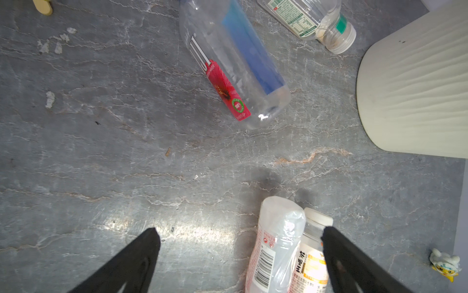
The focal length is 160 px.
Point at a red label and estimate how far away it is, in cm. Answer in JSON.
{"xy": [221, 83], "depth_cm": 17.4}
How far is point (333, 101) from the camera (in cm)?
29.8
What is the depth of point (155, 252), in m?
0.09
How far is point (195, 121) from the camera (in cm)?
21.1
